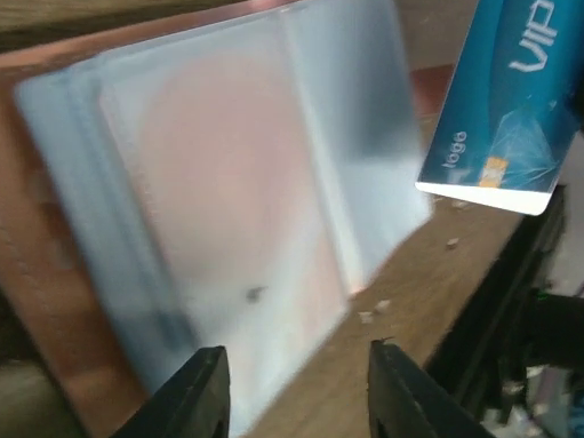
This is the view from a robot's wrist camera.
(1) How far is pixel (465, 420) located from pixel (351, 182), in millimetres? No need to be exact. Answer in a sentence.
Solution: Pixel (465, 420) and pixel (351, 182) sit about 94 mm from each other.
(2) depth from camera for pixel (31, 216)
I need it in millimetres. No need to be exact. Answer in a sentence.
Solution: The depth of pixel (31, 216) is 76 mm.
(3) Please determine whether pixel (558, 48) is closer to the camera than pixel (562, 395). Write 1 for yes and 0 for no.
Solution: 1
